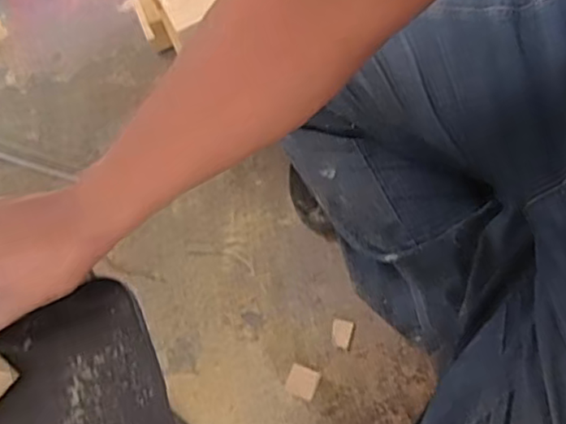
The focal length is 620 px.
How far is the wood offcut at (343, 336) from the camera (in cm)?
61.9
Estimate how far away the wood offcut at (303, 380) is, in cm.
59.2
